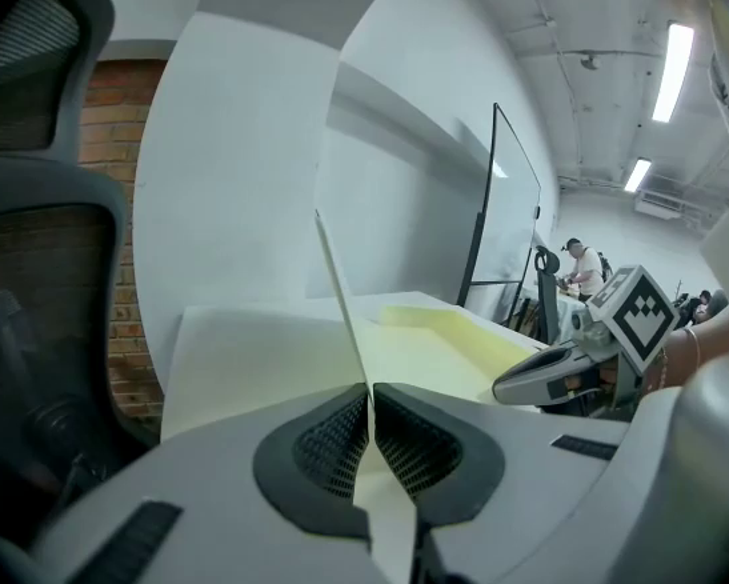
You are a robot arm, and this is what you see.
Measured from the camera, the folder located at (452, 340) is 42.7 centimeters away.
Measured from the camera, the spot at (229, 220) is 37.3 centimeters away.
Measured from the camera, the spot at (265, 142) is 35.3 centimeters away.
